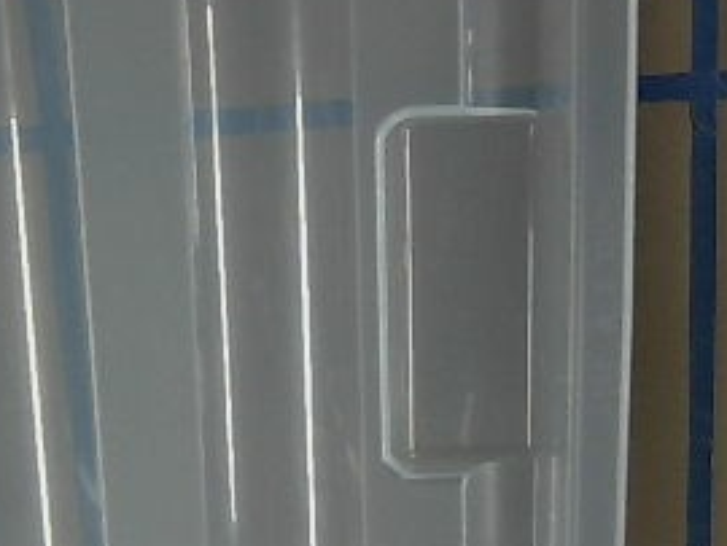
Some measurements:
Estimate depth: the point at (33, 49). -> About 43.7 centimeters.
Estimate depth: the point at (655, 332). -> About 49.1 centimeters.
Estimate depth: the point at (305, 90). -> About 45.3 centimeters.
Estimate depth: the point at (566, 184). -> About 47.3 centimeters.
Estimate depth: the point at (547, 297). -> About 48.1 centimeters.
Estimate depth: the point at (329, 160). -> About 46.0 centimeters.
